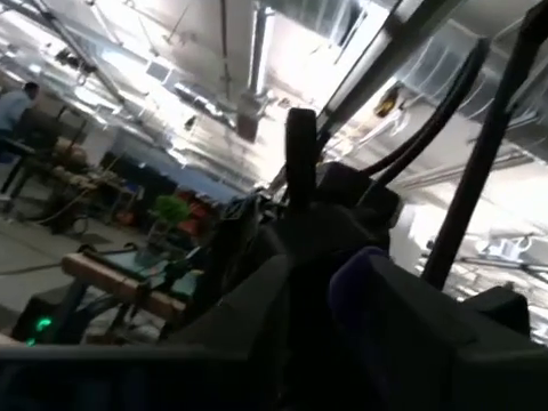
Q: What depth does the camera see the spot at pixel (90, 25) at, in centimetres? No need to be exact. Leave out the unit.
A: 465
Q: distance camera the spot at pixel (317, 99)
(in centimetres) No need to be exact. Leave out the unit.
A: 372
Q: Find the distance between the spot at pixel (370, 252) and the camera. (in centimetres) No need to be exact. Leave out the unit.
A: 10
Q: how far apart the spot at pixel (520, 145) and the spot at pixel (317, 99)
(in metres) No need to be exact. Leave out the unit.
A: 1.88
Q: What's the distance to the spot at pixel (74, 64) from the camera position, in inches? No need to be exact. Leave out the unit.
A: 206
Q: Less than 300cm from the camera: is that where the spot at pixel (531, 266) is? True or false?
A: False
